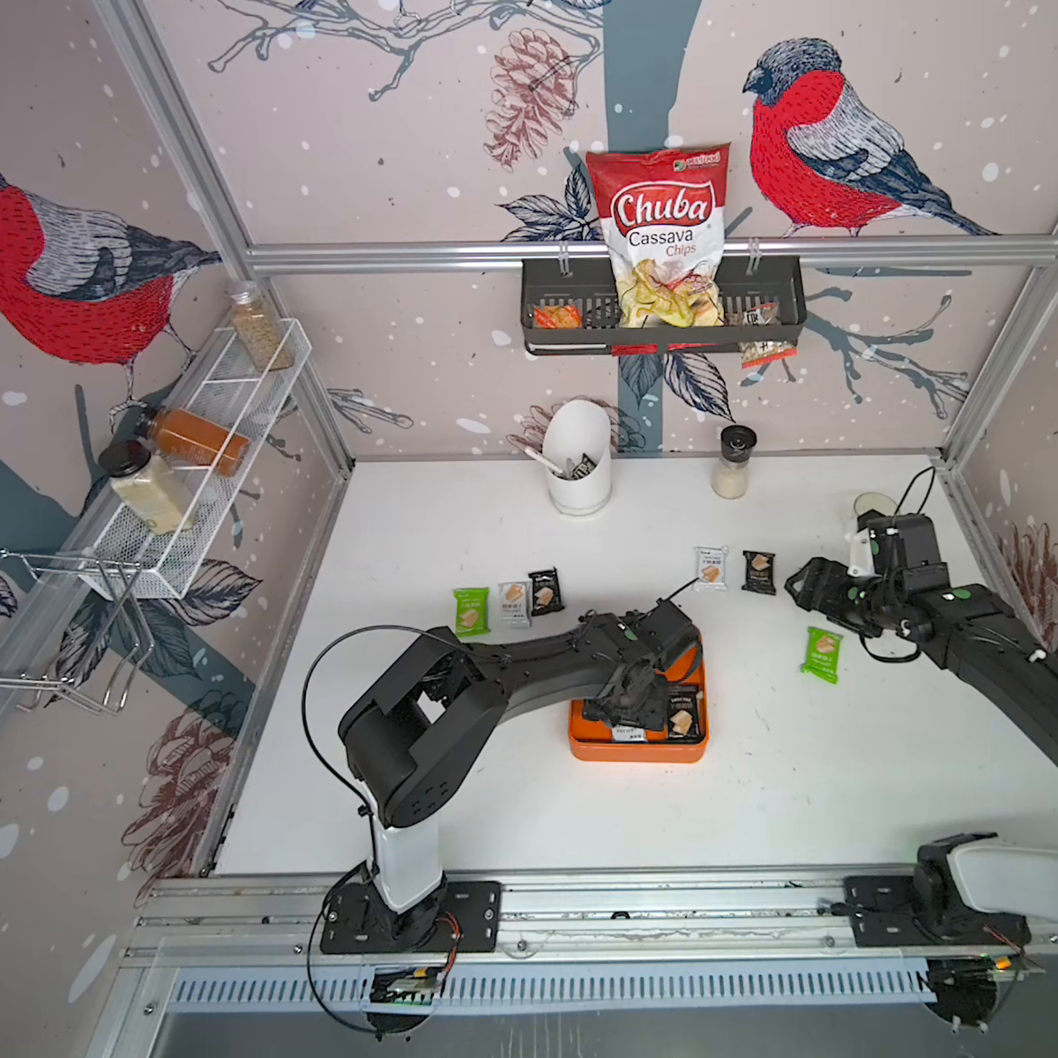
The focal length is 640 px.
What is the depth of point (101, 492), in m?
0.695
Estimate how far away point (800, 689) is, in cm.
92.9
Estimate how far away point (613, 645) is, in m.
0.648
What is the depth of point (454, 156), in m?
0.872
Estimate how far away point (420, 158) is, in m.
0.873
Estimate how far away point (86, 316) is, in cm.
69.5
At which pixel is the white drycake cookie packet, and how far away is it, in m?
(712, 561), 1.061 m
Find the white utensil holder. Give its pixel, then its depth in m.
(577, 435), 1.092 m
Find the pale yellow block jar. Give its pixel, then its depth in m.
(142, 479), 0.656 m
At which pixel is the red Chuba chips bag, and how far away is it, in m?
(663, 209), 0.820 m
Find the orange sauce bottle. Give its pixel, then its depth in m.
(185, 434), 0.731 m
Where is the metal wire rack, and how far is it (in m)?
(48, 626), 0.594 m
